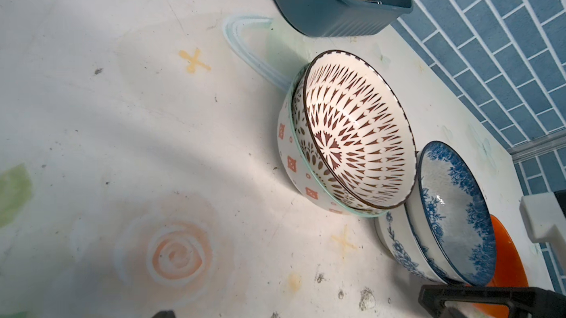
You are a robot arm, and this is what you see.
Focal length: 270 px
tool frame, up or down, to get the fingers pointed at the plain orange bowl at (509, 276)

Down

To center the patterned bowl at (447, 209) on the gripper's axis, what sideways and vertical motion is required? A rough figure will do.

Right 15 centimetres and down 8 centimetres

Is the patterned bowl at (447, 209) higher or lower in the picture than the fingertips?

Higher

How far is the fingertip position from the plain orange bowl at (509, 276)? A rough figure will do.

33 centimetres

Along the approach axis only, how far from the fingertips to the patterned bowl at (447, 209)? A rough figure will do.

17 centimetres

